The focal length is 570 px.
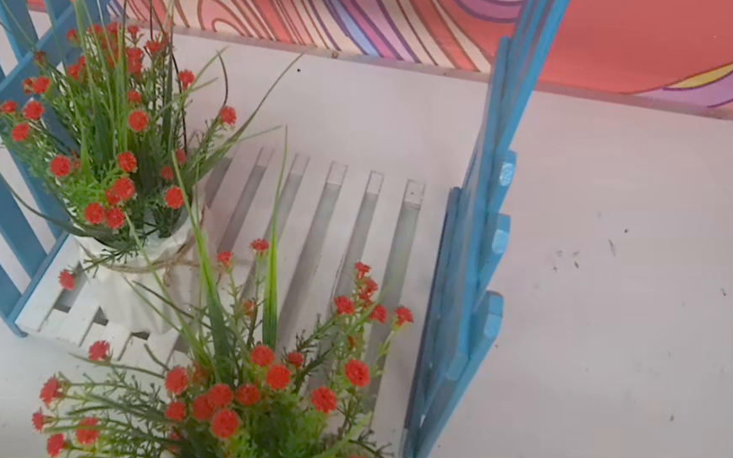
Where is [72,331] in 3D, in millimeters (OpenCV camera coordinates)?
(-210, 68, 371)

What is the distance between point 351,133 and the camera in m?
0.526

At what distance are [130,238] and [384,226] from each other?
8.86 inches

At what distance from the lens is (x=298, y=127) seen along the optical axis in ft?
1.722

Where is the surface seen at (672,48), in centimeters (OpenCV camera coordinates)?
(26.6, -15.0, 58.9)

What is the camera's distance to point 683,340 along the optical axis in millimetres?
447

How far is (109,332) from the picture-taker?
376 mm

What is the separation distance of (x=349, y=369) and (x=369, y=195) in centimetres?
28.2

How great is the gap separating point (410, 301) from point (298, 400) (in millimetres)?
221

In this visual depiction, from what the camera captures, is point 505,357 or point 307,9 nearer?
point 505,357

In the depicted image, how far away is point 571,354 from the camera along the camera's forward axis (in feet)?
1.406

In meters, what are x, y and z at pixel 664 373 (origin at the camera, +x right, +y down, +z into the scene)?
(0.194, 0.092, 0.430)

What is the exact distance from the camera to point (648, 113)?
0.587 m

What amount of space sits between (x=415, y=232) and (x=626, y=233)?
166mm

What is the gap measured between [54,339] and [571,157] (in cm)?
45.1

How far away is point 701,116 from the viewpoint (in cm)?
63.2

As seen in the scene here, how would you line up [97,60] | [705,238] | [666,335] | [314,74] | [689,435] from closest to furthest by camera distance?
[97,60] < [689,435] < [666,335] < [705,238] < [314,74]

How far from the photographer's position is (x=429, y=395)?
1.129 ft

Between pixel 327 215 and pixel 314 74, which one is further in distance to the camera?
pixel 314 74

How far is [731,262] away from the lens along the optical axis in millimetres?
496

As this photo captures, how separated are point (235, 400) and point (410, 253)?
0.857 feet

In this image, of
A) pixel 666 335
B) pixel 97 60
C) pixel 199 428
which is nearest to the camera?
pixel 199 428

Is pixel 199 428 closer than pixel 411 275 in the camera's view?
Yes
